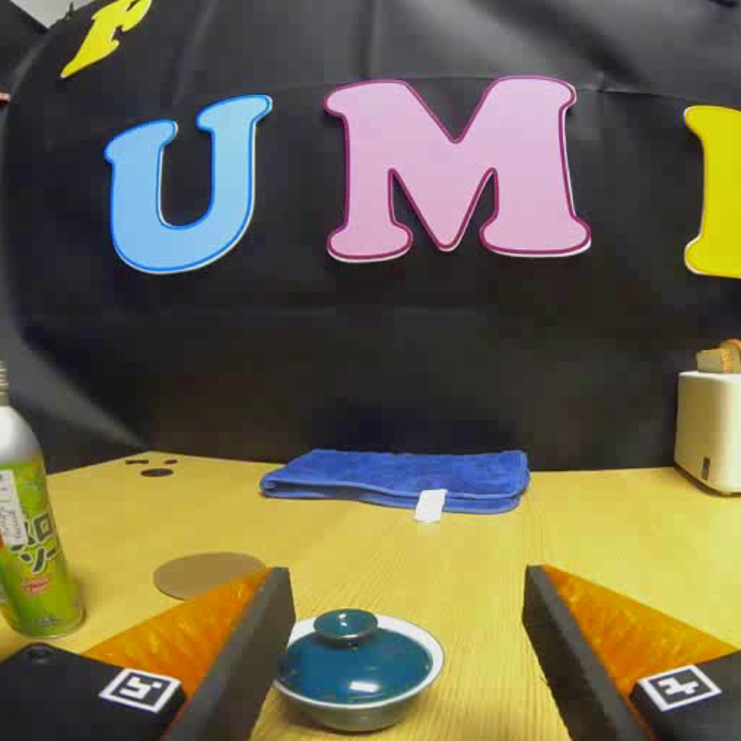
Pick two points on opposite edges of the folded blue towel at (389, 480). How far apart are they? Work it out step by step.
Physical size ≈ 36.6 cm
Edges: (261, 480), (528, 482)
Size in the image = √((528 − 261)² + (482 − 480)²) = 267 px
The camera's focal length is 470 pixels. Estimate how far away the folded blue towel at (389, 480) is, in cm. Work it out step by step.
Depth = focal length × physical size / size in the image = 470 × 36.6 / 267 = 64.4 cm
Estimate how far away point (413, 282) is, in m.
0.663
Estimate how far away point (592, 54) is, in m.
0.529
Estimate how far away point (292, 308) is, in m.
0.692
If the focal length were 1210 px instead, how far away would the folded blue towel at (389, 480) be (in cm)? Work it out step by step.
Depth = focal length × physical size / size in the image = 1210 × 36.6 / 267 = 165.9 cm
